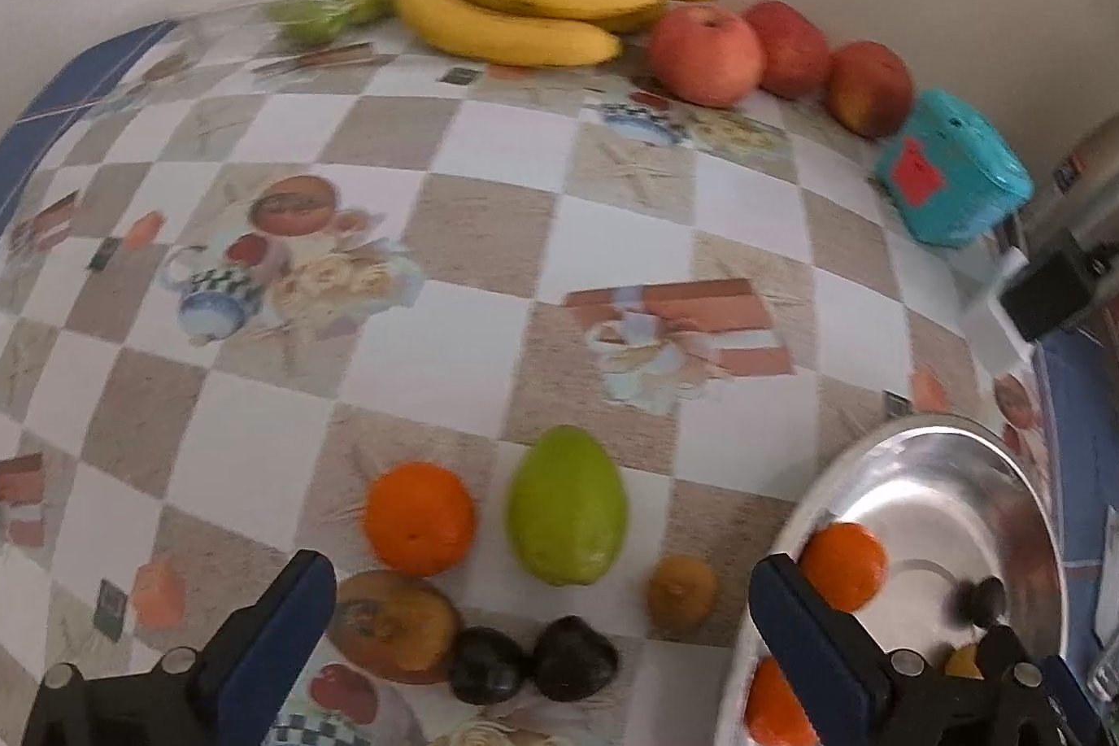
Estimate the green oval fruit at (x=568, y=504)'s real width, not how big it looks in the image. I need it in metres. 0.037 m
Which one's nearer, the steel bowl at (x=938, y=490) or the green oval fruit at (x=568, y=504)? The green oval fruit
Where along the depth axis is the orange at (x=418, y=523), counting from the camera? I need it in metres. 0.145 m
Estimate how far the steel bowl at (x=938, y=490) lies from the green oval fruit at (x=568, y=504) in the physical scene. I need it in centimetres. 18.9 cm
